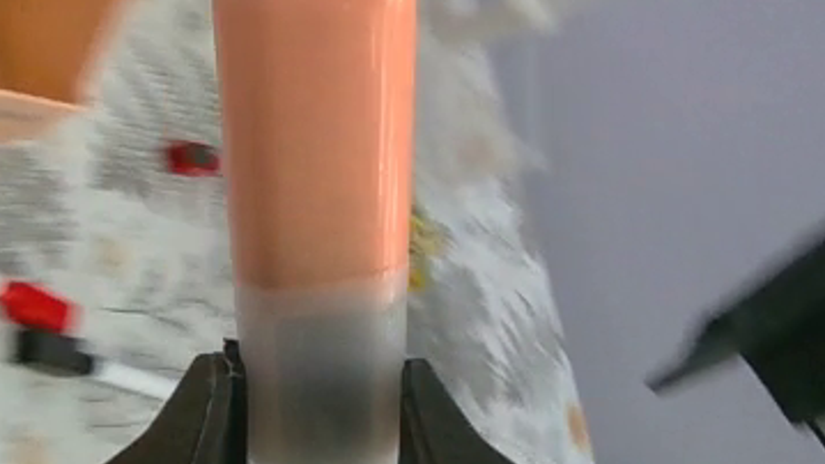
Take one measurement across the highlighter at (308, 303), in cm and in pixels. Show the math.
True size ≈ 2.3 cm
Opposite edges: (235, 303), (405, 303)
Size in pixels = 405 - 235 = 170 px
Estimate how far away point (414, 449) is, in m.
0.115
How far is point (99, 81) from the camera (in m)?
0.430
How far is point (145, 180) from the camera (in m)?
0.438
